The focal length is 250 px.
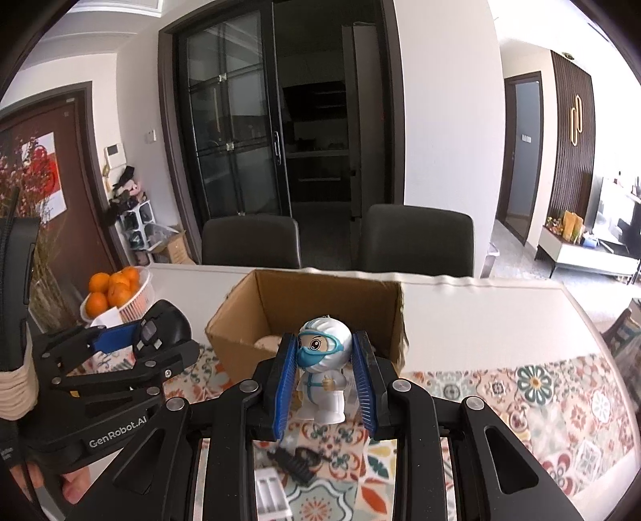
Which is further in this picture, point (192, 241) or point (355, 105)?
point (192, 241)

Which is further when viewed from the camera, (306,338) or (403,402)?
(306,338)

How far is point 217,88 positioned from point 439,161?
1458 mm

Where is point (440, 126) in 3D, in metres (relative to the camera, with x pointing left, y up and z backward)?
(-0.616, 0.792, -1.027)

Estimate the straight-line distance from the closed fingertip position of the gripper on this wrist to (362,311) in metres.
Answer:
0.252

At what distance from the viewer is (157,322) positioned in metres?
0.146

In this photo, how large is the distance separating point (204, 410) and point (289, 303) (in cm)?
33.9

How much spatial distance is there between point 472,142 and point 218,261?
54.02 inches

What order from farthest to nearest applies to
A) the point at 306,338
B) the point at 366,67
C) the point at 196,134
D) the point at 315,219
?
1. the point at 315,219
2. the point at 196,134
3. the point at 366,67
4. the point at 306,338

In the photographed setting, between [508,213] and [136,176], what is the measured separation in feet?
14.698

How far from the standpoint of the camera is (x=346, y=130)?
111.49 inches

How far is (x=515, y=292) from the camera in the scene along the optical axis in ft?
1.670

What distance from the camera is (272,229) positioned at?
70.9 centimetres

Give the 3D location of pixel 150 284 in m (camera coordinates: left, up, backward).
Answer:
(0.496, -0.024, -0.579)

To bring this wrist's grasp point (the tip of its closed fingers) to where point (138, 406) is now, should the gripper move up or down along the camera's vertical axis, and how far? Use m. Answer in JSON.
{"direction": "down", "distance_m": 0.022}

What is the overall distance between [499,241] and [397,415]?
3117 millimetres

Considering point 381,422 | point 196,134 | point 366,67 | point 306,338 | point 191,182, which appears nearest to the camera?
point 381,422

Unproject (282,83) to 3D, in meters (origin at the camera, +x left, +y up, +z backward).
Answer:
(0.562, 2.583, -2.532)

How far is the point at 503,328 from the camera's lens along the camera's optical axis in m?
0.422

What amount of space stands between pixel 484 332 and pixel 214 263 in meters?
0.803

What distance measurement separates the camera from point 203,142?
4.571ft

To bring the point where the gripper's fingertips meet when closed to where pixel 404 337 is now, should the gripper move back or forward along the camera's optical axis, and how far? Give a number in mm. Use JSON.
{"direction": "forward", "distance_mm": 122}

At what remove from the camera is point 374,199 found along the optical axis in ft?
5.116

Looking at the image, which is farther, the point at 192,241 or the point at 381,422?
the point at 192,241

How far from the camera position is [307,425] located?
313 mm

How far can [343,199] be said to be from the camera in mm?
3230

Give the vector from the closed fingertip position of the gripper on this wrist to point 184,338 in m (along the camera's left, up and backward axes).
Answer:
(0.097, -0.006, -0.018)
